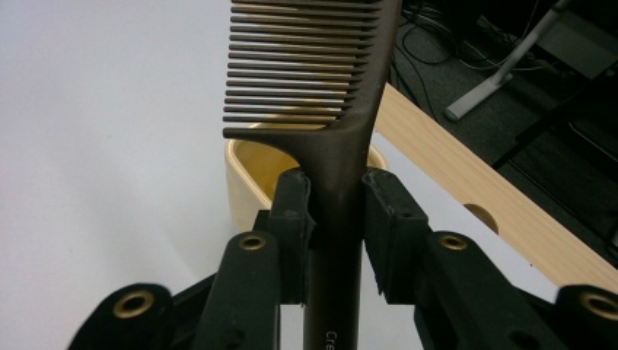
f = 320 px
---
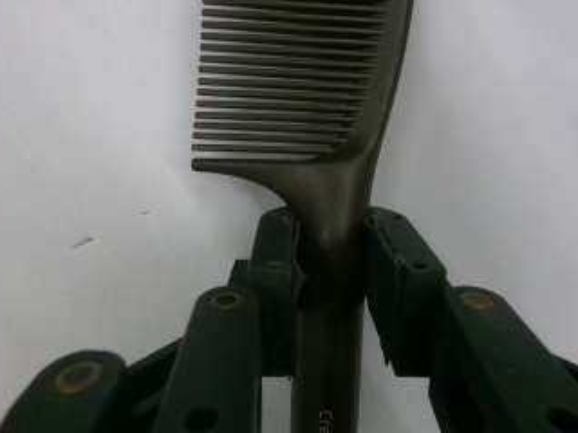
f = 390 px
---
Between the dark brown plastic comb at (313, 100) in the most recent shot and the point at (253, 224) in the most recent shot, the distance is 3.9 cm.
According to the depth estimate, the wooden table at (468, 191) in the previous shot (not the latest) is 36.0 cm from the camera.
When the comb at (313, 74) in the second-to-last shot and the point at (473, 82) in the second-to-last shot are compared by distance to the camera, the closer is the comb at (313, 74) in the second-to-last shot.
